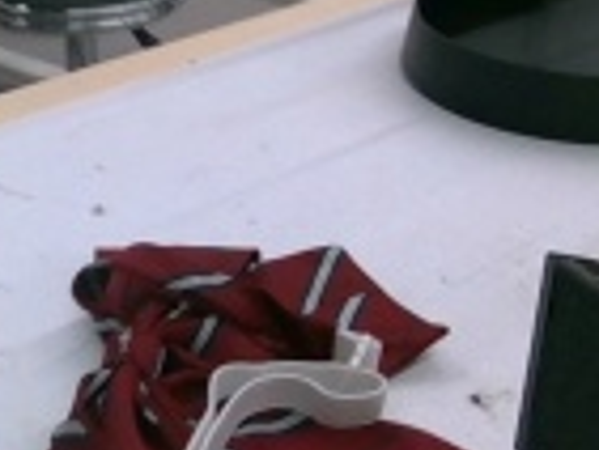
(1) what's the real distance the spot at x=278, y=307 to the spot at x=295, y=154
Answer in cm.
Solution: 12.9
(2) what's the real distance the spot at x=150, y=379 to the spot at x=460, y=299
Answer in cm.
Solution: 11.4
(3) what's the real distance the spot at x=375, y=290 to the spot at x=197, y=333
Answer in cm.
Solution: 6.3
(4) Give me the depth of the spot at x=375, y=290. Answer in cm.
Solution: 30.4
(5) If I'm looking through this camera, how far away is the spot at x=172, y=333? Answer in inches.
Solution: 10.5
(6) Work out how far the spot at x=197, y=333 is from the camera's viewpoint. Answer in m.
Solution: 0.271
